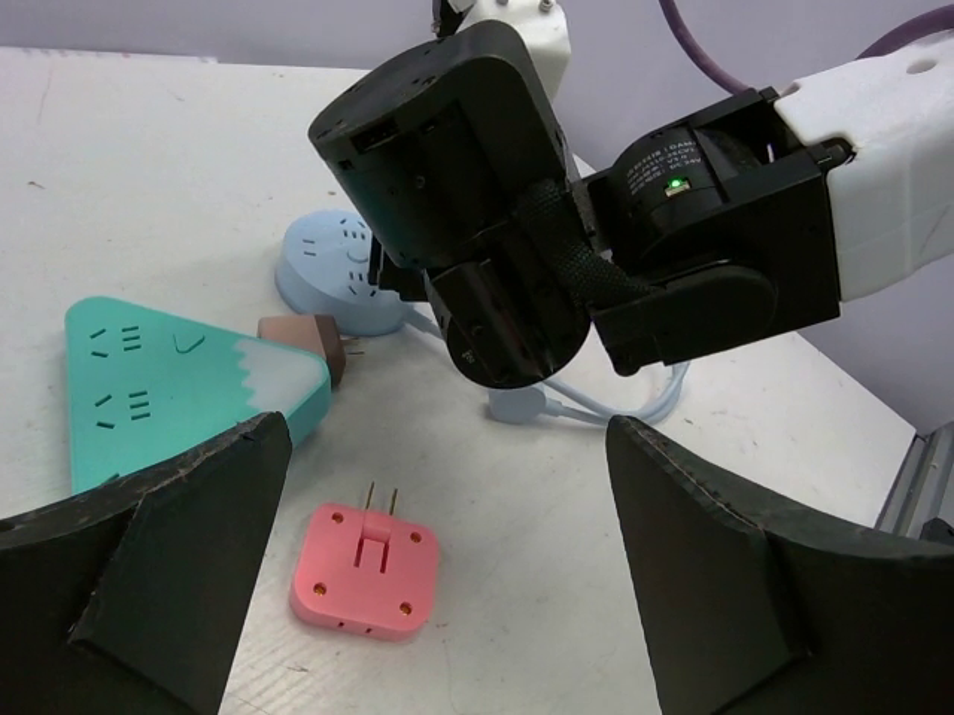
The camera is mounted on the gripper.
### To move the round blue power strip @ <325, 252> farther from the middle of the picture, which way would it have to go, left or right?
left

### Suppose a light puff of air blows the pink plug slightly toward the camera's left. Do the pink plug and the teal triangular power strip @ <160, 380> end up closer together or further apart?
closer together

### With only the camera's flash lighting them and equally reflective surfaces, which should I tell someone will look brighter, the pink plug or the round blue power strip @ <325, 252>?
the pink plug

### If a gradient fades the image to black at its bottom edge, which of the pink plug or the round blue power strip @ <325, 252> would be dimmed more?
the pink plug

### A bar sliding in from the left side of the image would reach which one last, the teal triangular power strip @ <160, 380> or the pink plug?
the pink plug

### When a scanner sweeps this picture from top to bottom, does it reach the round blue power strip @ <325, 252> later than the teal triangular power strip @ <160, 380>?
no

